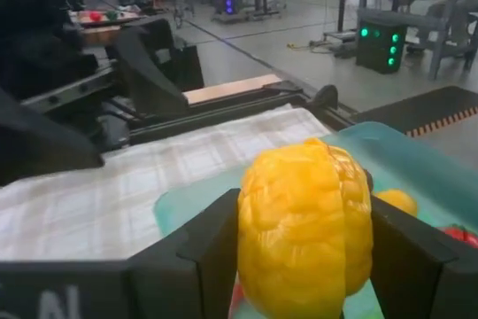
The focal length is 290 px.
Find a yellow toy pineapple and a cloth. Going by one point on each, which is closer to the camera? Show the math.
Yellow toy pineapple: pixel (305, 237), depth ≈ 7.8 cm
Cloth: pixel (72, 215), depth ≈ 32.5 cm
Compare the depths: 7.8 < 32.5
Closer: yellow toy pineapple
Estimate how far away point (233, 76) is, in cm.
309.2
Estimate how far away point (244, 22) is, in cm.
502.0
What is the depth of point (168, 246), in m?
0.064
